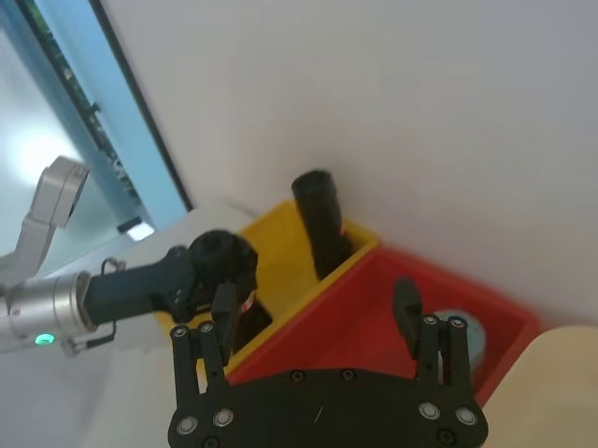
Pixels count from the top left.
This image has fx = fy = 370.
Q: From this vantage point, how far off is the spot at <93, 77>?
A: about 109.2 cm
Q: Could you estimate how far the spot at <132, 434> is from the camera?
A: about 38.1 cm
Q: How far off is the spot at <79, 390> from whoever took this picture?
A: about 43.8 cm
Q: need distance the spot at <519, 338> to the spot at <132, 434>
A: about 38.6 cm
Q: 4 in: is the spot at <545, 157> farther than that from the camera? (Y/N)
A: Y
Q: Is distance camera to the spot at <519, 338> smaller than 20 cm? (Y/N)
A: N
